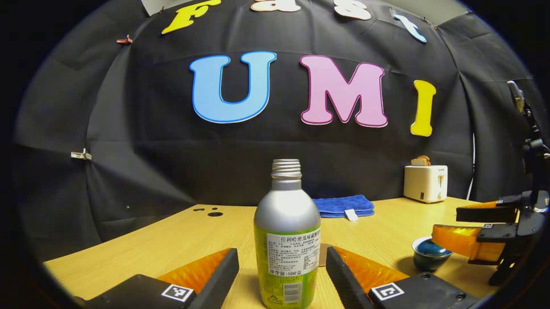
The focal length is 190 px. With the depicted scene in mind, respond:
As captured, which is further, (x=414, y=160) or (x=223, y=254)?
(x=414, y=160)

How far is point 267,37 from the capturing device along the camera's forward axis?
592 millimetres

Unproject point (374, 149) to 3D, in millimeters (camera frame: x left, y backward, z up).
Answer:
(-395, -646, 30)

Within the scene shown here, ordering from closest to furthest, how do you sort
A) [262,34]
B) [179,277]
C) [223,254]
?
[179,277] < [223,254] < [262,34]

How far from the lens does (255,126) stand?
627mm

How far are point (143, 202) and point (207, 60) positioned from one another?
698 mm

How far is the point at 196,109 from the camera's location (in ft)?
2.006

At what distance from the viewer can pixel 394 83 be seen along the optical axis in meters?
0.620

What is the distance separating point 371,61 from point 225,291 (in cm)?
89.6

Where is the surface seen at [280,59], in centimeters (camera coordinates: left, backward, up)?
(-1.6, -60.4, 40.8)

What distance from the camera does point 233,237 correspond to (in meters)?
0.393

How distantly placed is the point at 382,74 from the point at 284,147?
1.835 feet

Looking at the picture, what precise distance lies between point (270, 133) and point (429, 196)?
693 millimetres

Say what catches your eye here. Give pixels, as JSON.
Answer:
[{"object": "upright water bottle", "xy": [287, 243]}]

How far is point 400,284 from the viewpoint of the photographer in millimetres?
54

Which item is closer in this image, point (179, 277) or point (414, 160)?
point (179, 277)

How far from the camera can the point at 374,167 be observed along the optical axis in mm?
651

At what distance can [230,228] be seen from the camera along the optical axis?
45.4 centimetres
